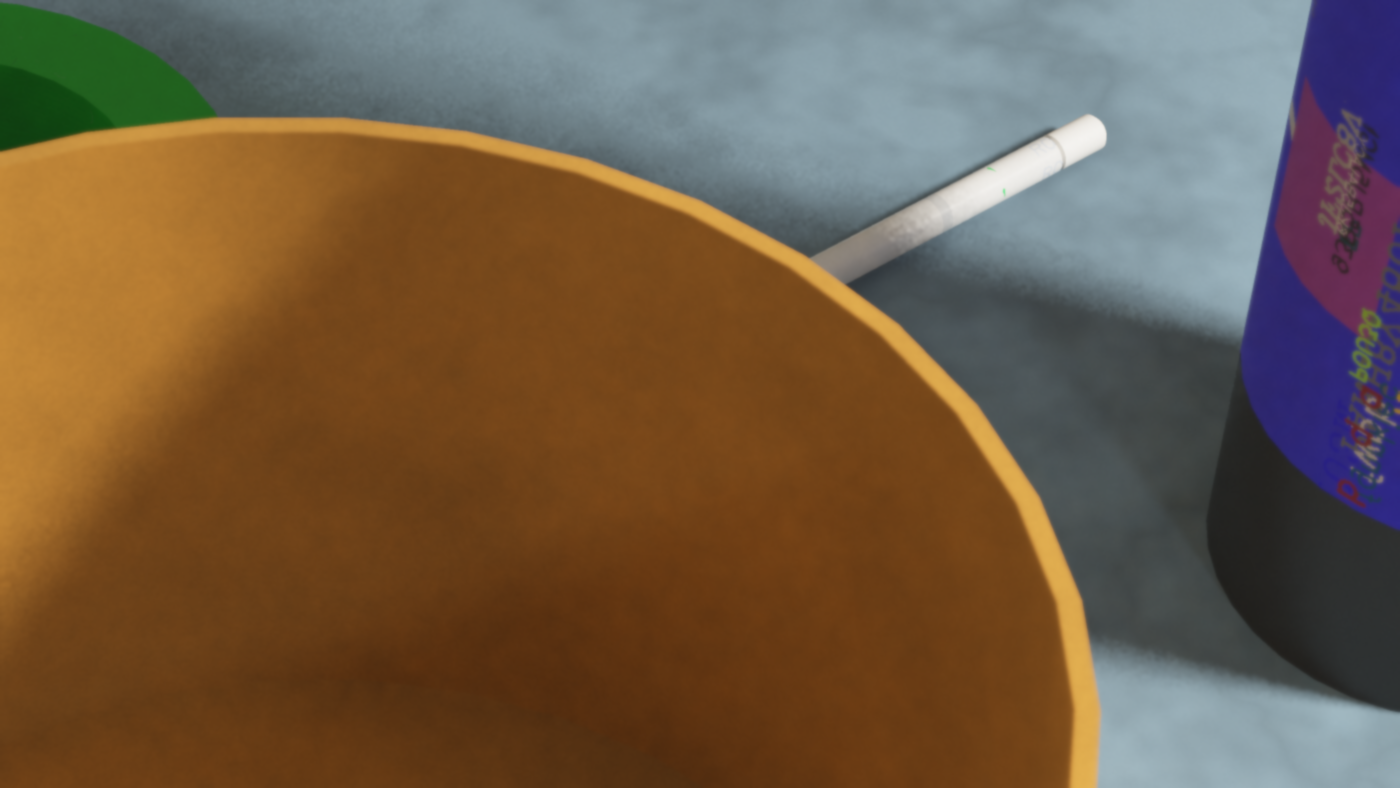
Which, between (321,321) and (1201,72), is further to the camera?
(1201,72)

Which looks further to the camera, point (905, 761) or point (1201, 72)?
point (1201, 72)

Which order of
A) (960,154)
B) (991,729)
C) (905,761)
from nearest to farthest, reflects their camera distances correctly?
(991,729) < (905,761) < (960,154)

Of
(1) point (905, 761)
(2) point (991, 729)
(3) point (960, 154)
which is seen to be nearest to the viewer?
(2) point (991, 729)

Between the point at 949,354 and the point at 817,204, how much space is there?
4.6cm

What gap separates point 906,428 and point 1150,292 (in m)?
0.186

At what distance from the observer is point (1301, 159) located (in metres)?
0.507

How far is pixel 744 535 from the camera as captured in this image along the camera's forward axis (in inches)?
19.17

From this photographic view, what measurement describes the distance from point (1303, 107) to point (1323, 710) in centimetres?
10.4

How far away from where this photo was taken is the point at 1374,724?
54.8cm

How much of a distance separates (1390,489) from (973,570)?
0.108 m

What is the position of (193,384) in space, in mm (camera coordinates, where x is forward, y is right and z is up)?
(495, -74, 1)

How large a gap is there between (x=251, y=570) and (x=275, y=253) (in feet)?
0.211

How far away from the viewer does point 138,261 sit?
47.7 centimetres

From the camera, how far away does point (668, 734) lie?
0.526m

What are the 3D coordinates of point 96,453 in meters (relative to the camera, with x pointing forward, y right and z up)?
(0.498, -0.089, -0.009)

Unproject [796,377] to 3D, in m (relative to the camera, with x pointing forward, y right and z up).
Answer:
(0.460, 0.013, 0.002)

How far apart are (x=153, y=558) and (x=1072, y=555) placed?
0.512 ft

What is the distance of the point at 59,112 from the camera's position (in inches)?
22.86

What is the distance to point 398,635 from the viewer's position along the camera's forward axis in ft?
1.749

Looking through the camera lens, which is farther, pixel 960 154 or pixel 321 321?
pixel 960 154

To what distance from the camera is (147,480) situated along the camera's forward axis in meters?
0.505

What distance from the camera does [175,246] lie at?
477 mm
